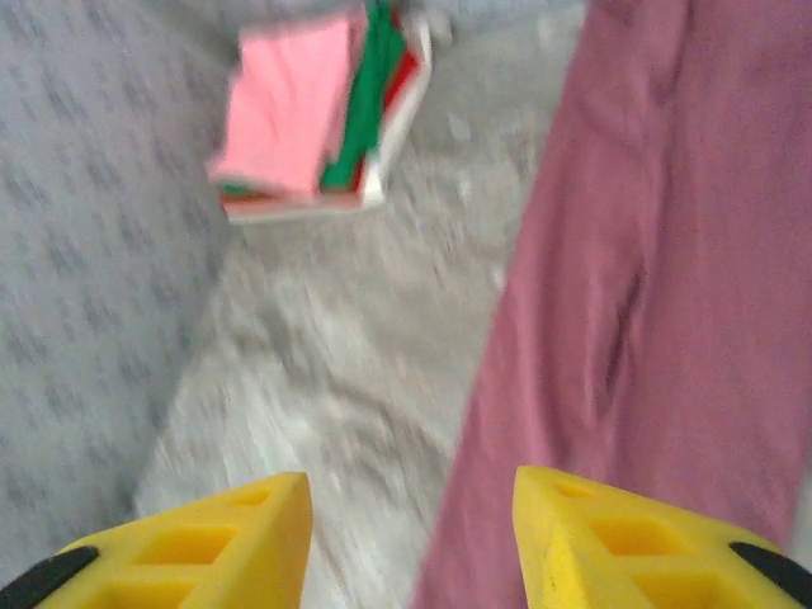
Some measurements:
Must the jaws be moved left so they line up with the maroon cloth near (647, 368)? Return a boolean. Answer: false
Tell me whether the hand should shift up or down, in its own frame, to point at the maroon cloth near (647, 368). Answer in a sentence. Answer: In gripper coordinates, pointing straight at the maroon cloth near (647, 368) requires the gripper to move down.
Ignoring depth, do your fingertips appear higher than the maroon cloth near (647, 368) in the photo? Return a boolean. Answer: False.
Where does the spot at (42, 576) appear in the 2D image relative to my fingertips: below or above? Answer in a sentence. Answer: The spot at (42, 576) appears below the fingertips in the 2D image.
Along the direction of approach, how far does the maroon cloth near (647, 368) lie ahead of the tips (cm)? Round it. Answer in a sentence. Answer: To be level with the maroon cloth near (647, 368), the gripper must still advance 18 cm.
